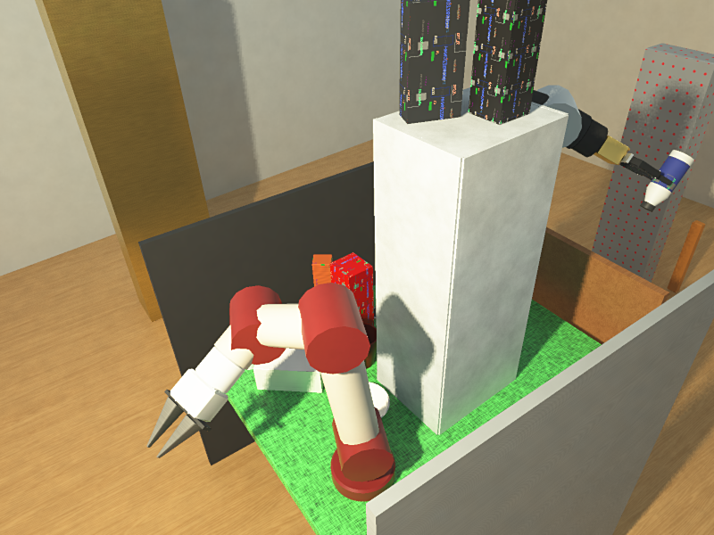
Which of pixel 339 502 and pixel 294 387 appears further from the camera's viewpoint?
pixel 294 387

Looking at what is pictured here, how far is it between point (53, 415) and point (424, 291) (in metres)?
1.934

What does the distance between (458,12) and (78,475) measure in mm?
2019

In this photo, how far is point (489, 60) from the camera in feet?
2.679

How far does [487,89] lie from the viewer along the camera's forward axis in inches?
33.09

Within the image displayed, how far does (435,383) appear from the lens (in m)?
1.050

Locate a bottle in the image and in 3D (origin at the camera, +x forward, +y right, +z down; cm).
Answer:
(669, 172), at (122.3, 68.9, -20.9)

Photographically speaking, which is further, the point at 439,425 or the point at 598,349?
the point at 439,425

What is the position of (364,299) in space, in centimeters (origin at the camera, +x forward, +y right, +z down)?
(128.4, 1.8, 7.3)

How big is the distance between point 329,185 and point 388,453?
964 mm

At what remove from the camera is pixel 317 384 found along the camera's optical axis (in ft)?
3.954

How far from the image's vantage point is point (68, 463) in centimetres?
205.6

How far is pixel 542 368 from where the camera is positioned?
1.256 meters

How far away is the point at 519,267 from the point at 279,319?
44.7 centimetres

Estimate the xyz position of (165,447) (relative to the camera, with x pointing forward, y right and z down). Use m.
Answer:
(0.892, -0.308, 0.289)

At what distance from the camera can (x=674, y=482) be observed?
1913mm

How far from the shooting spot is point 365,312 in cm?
130.9

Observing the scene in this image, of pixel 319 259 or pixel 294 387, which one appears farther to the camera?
pixel 319 259
